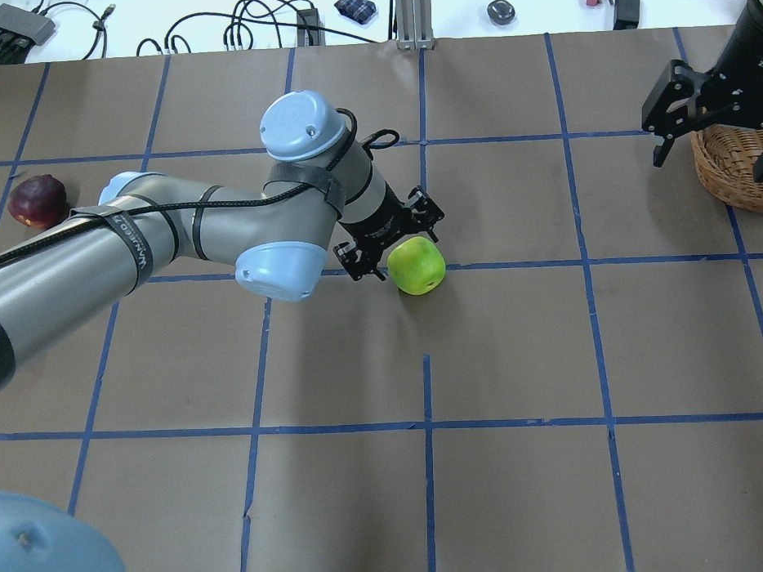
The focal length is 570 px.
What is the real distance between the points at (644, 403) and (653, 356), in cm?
7.0
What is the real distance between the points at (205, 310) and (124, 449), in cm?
22.3
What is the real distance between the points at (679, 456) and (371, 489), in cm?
40.7
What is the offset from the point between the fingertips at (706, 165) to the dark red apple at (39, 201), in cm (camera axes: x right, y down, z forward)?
-86.8, -1.3, 35.3
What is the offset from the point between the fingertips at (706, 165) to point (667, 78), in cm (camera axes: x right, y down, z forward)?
-6.8, -5.8, -7.1
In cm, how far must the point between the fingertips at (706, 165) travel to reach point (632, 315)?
33.5
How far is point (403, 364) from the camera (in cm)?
82.4
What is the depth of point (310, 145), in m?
0.527
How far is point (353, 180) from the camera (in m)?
0.588
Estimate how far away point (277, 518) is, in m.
0.746
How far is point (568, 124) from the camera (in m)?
0.986
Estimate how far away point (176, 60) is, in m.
1.095
